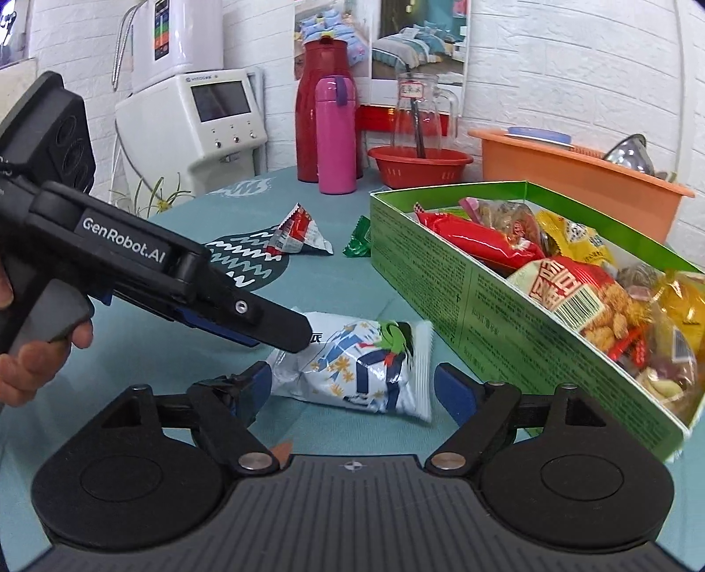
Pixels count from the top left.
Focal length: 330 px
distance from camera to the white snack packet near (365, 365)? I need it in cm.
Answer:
15.8
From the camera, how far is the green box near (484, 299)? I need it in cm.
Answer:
16.2
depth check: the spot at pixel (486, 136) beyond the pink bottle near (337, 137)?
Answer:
no
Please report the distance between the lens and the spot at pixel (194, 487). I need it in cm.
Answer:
4.5
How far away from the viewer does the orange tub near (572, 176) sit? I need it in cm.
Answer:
29.3
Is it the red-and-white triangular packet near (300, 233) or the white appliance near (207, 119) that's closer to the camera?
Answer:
red-and-white triangular packet
